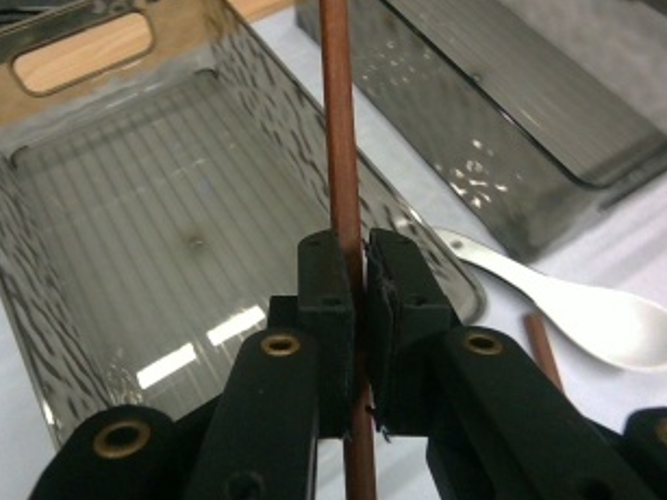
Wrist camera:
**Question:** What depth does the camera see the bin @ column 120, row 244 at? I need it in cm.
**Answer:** 26.7 centimeters.

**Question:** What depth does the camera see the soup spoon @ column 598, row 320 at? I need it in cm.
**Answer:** 24.9 centimeters.

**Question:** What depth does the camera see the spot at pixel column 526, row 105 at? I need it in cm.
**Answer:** 32.8 centimeters.

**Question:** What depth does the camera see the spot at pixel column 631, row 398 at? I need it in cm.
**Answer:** 23.8 centimeters.

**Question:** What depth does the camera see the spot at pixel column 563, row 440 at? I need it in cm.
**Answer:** 5.4 centimeters.

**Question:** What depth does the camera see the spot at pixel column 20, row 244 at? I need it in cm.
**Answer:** 22.1 centimeters.

